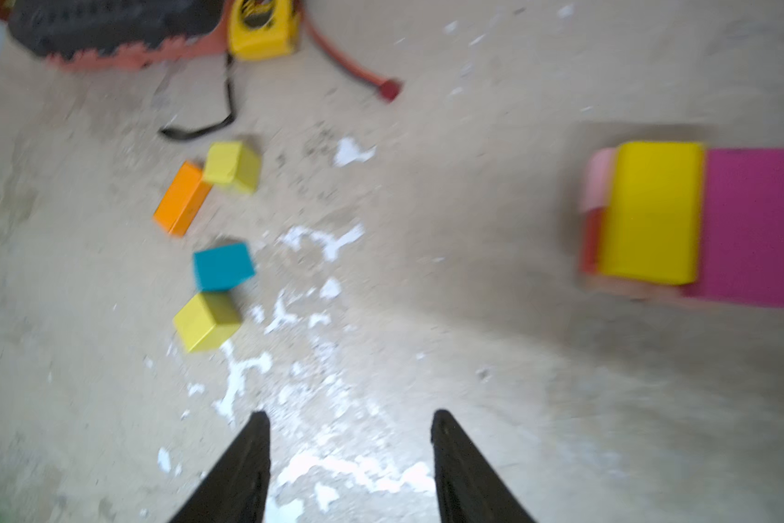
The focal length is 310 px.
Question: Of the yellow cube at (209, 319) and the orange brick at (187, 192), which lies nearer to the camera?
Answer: yellow cube

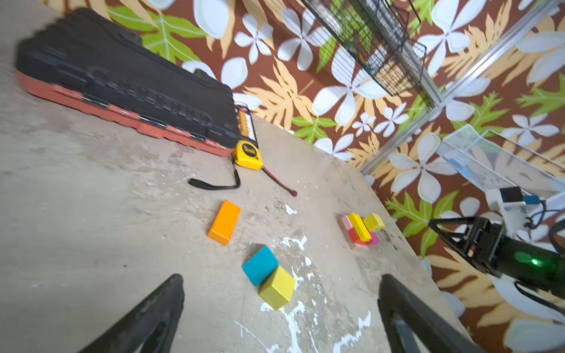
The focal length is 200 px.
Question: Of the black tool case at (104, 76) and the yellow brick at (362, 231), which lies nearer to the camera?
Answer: black tool case

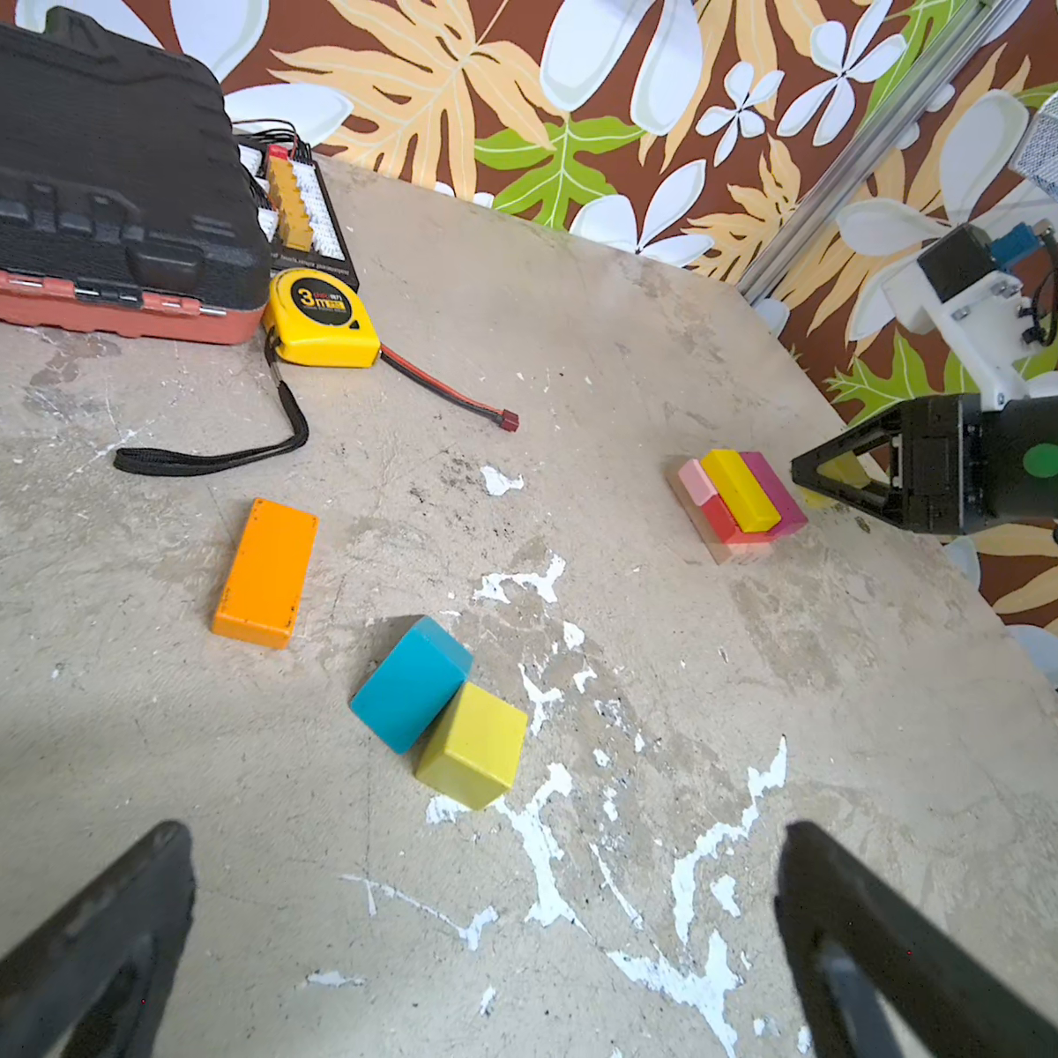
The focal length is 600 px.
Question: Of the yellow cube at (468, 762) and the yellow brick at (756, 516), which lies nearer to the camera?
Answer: yellow cube

